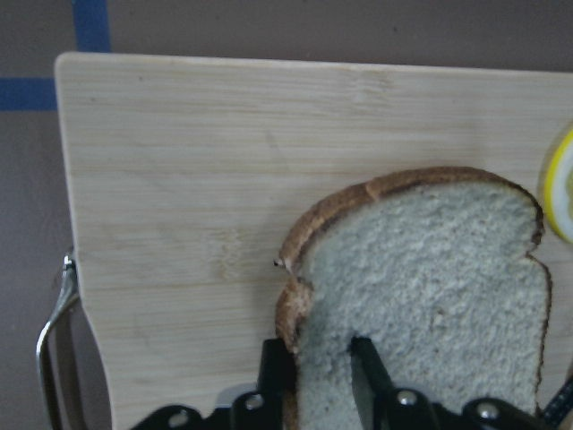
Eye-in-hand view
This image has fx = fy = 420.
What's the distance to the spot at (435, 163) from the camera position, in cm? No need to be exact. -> 15 centimeters.
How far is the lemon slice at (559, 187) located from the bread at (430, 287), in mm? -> 69 millimeters.
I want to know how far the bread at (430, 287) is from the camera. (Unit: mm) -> 143 millimeters.
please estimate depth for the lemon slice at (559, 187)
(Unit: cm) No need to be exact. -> 16 centimeters.
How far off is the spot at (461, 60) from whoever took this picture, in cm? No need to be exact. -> 15 centimeters.
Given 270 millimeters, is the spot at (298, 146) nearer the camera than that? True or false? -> True.
